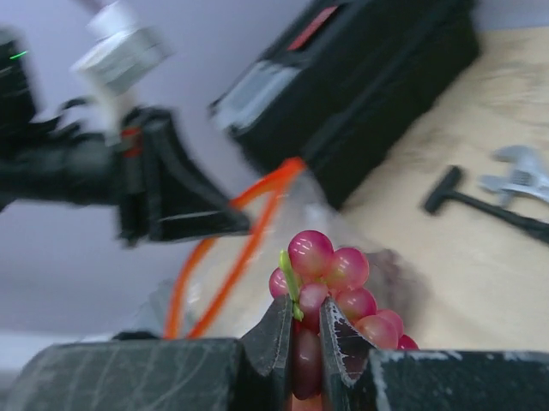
Question: Between the point at (6, 22) and the point at (367, 229), what's the distance (inches)?
Answer: 23.7 inches.

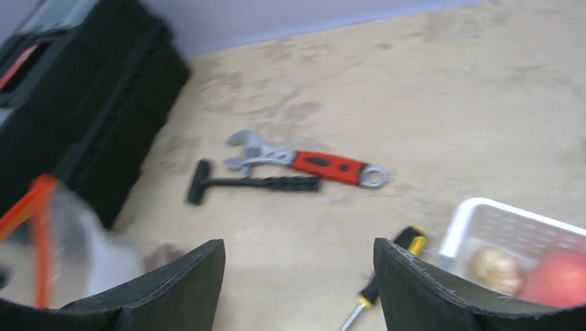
Question: Between the point at (9, 181) and the point at (335, 285), what's the distance (inches)?
Answer: 15.9 inches.

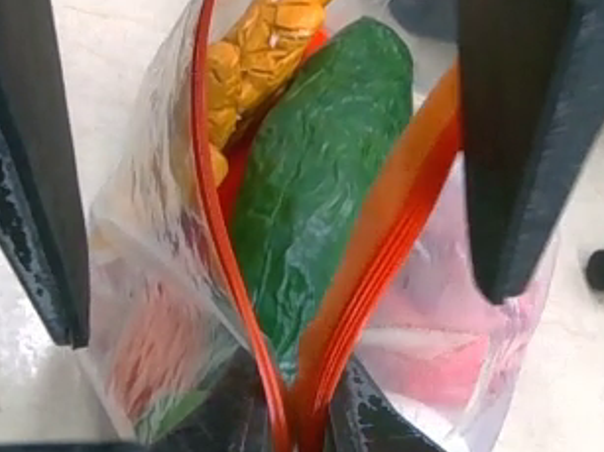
Question: Between the point at (284, 415) and the point at (164, 30), what's the distance (inches)?
Answer: 13.0 inches.

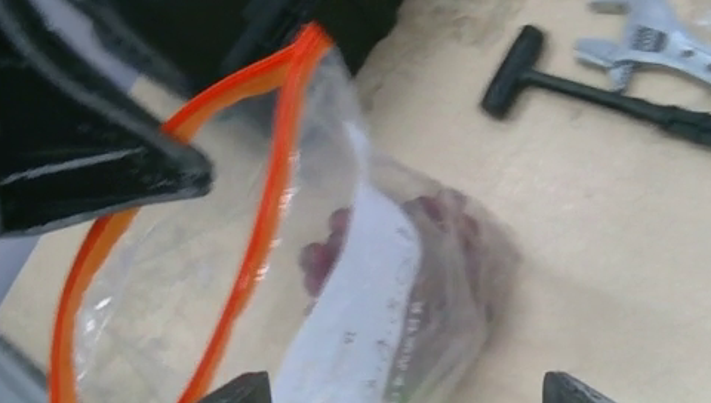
Question: Between the point at (185, 270) and the point at (305, 345), what's the distance (inches)?
Answer: 13.7 inches.

